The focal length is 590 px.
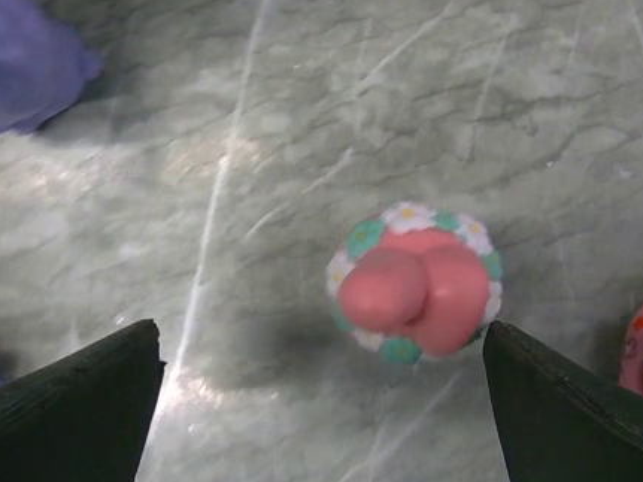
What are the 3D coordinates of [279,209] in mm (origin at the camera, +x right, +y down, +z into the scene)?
(-14, -10, 193)

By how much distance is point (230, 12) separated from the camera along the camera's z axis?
0.626 feet

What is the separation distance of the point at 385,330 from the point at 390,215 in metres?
0.03

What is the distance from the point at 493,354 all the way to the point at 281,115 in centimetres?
10.1

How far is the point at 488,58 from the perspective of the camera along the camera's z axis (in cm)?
18.5

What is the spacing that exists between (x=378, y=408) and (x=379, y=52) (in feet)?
0.38

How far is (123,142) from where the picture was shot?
195 mm

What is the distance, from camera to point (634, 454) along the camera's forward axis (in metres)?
0.07

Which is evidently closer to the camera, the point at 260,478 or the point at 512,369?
the point at 512,369

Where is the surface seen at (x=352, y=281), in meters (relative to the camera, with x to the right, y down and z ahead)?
(0.006, 0.008, 0.119)

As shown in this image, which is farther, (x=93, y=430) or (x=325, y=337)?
(x=325, y=337)

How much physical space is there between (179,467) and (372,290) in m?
0.12

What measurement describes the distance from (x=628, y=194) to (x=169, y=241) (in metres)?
0.15

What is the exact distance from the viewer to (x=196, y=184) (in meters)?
0.19

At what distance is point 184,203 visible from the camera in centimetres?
19.5

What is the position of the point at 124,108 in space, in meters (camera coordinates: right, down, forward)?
(-0.064, -0.043, 0.195)

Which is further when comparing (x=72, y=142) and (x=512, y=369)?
(x=72, y=142)

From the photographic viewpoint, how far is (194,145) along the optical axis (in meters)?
0.19

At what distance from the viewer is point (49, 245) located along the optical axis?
199mm

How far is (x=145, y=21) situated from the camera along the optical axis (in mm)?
193
